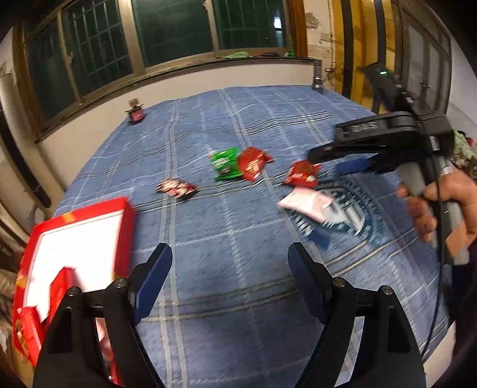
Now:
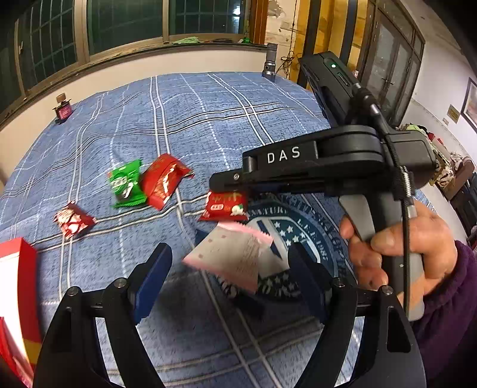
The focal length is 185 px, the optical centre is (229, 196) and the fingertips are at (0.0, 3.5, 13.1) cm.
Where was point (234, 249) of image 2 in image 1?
[309, 201]
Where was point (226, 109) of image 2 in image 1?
[290, 117]
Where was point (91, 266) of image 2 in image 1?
[197, 218]
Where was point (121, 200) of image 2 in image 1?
[222, 174]
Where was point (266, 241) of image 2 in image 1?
[328, 202]
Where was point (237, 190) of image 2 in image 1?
[317, 164]
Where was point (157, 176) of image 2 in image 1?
[250, 159]
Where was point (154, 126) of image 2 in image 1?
[236, 128]
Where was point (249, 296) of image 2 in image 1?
[319, 233]
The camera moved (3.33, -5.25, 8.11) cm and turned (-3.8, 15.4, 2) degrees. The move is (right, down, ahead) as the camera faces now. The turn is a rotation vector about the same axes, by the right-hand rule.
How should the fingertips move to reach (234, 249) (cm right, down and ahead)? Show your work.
Same point in image 1: (309, 201)
Lens distortion: small
Corrected for the turn = (309, 201) rotated by (3.8, -15.4, -2) degrees = (255, 187)
Parallax in y = 187 − 249 = -62 px
Pixels from centre = 187 − 196 = -9 px
Depth = (focal length × move down − pixels from centre × move ahead) ÷ parallax = (185 × (-5.25) − (-9) × 8.11) ÷ (-62) = (-971.25 − (-72.99)) ÷ (-62) = -898.26 ÷ (-62) = 14.5 cm
Right of the camera ≈ 0.4 cm
Down from the camera ≈ 4.4 cm
Offset = (right, down, depth) − fingertips = (0.4, 4.4, 14.5) − (0.0, 3.5, 13.1) = (0.4, 0.9, 1.4) cm
Between the fingers? maybe
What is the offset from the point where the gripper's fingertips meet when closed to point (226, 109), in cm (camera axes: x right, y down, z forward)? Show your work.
Same point in image 1: (290, 117)
Lens distortion: too large to triangulate
Depth by eye ≈ 28.5 cm
Right of the camera ≈ -0.5 cm
Down from the camera ≈ -14.5 cm
Offset = (right, down, depth) − fingertips = (-0.5, -14.5, 28.5) − (0.0, 3.5, 13.1) = (-0.5, -18.0, 15.4) cm
Between the fingers? no
